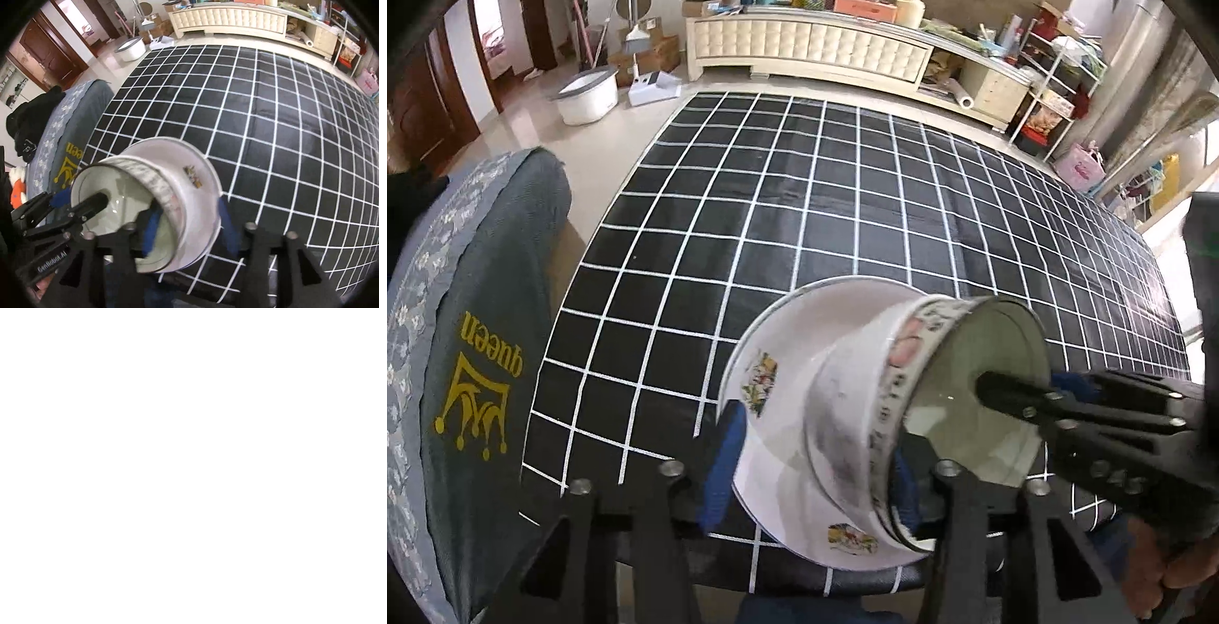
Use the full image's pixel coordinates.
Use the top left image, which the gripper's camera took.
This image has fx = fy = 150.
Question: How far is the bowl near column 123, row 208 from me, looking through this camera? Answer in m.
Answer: around 0.116m

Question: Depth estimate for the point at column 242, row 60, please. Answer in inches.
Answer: around 10.5in

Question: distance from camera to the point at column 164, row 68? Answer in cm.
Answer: around 31.5cm

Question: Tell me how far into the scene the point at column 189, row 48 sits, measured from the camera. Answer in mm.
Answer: around 329mm

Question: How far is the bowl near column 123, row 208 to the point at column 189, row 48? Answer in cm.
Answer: around 43.3cm

